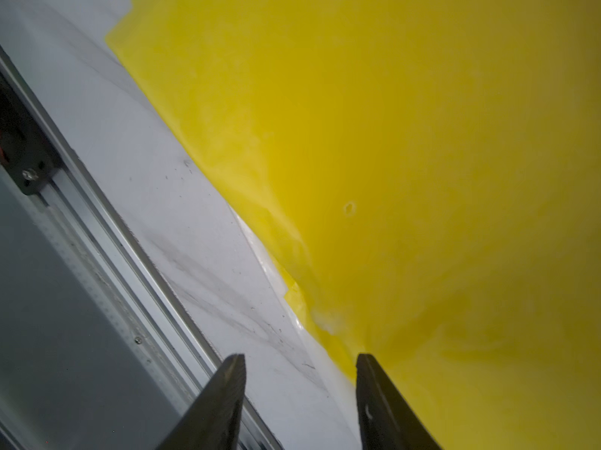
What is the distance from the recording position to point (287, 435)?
1.003 ft

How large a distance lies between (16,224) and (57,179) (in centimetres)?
9.9

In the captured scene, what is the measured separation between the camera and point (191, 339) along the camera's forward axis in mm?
294

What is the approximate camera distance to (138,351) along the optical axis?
1.050 ft

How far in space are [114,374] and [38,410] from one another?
213mm

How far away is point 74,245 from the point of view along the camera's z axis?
0.955 ft

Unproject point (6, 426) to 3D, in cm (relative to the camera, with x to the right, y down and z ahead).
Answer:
(-52.6, 33.7, 45.0)

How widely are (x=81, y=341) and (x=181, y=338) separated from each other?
163 mm

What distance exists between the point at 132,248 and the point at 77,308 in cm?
13.5

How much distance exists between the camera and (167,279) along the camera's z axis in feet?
0.907

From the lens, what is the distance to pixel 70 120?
0.800 feet

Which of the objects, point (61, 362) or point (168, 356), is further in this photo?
point (61, 362)

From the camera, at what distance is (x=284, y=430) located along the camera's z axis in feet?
1.000

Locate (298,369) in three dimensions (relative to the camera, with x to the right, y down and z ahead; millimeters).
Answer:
(-2, 146, 273)

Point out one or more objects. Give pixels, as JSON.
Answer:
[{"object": "folded yellow raincoat", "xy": [456, 156]}]

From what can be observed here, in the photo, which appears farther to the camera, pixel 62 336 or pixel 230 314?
pixel 62 336

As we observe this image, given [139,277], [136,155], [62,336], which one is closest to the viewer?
[136,155]

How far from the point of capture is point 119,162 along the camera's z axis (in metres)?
0.247
